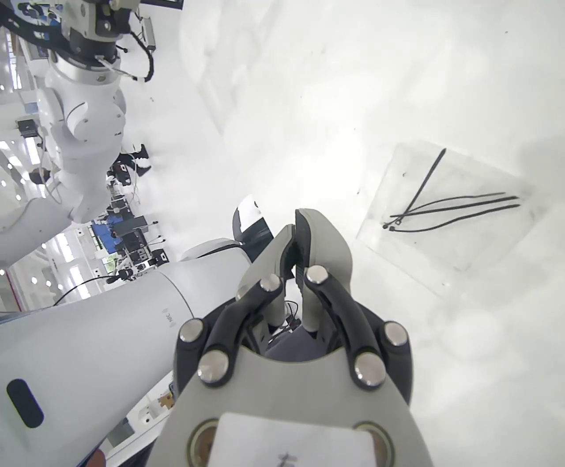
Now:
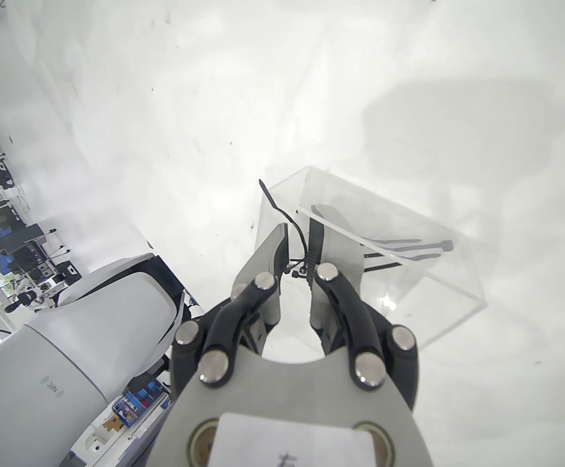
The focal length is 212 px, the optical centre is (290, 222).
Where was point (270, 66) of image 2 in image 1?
[397, 77]
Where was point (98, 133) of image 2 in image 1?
[245, 132]
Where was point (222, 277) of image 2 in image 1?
hidden
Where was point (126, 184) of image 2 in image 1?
[257, 169]
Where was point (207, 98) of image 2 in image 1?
[344, 101]
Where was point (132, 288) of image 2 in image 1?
[230, 259]
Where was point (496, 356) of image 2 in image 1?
out of view
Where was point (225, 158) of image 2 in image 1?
[349, 141]
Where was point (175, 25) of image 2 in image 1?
[329, 56]
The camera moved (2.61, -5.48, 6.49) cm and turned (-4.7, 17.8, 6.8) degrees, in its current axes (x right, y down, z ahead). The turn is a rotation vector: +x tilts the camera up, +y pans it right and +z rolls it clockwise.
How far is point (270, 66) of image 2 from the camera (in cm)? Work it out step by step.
Same point in image 1: (397, 77)
Lens distortion: small
With the camera's turn undone = (397, 77) rotated by (4.7, -17.8, -6.8) degrees = (310, 57)
Parallax in x = 310 - 270 = 40 px
Pixels from centre = 310 - 290 = 20 px
Depth = (focal length × move right - pixels from centre × move ahead) / parallax = (212 × 2.61 - 20 × 6.49) / 40 = (553.32 - 129.8) / 40 = 423.52 / 40 = 10.6 cm
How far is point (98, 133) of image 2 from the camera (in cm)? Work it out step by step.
Same point in image 1: (245, 132)
Lens distortion: too large to triangulate
Depth ≈ 20.8 cm
